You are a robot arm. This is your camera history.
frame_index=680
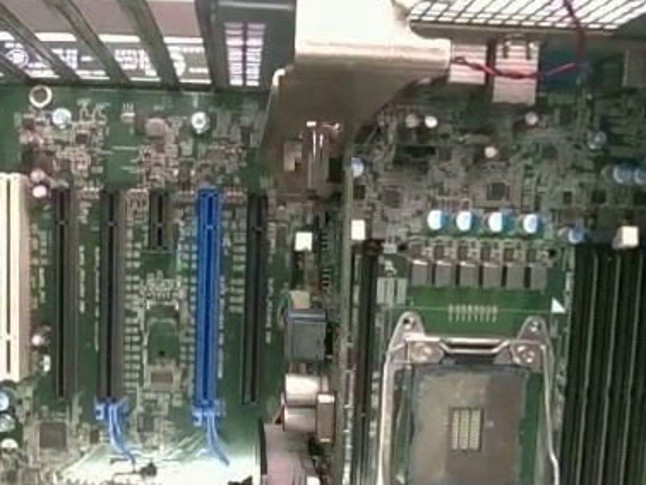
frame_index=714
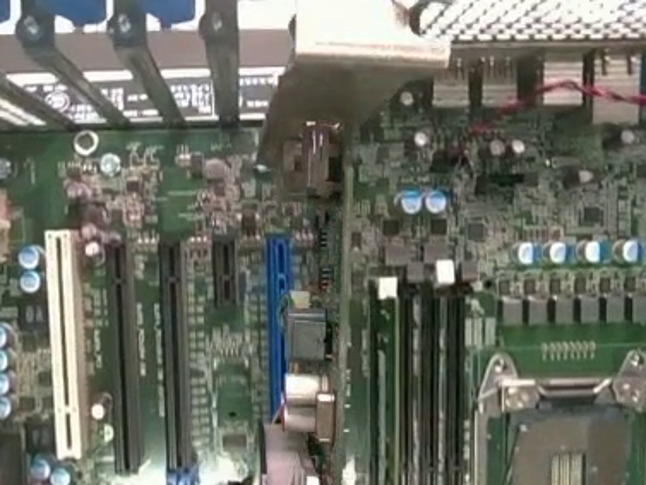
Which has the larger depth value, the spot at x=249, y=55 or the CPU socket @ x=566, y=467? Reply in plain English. The CPU socket @ x=566, y=467 is the farther one.
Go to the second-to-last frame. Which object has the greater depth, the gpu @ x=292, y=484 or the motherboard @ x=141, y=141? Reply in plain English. The motherboard is deeper.
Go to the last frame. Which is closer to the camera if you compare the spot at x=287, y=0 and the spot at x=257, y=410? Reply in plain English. It looks like the spot at x=287, y=0 is nearer.
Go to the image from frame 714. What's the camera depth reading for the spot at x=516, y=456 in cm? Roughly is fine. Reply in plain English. 27 centimetres, roughly.
